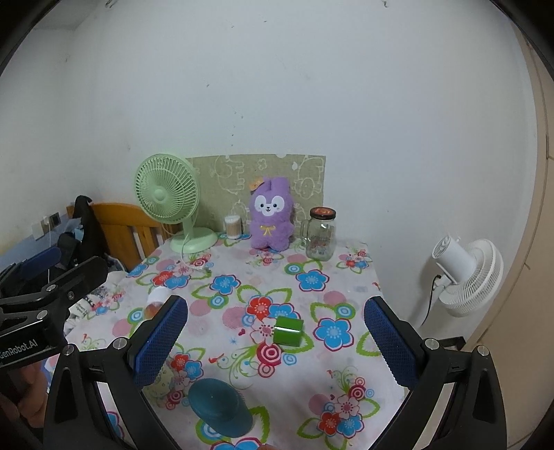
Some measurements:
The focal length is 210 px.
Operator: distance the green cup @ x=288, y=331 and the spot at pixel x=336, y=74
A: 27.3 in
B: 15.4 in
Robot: A
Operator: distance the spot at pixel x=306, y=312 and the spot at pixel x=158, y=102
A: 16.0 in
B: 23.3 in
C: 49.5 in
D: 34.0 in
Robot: D
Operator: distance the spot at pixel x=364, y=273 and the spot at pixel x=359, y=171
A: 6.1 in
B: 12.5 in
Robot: B
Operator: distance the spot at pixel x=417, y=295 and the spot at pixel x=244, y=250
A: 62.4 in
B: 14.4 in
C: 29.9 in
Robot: C
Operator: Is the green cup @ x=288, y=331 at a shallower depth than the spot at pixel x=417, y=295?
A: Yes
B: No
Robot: A
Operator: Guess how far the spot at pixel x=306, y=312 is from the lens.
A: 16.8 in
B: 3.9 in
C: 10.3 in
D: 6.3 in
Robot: A
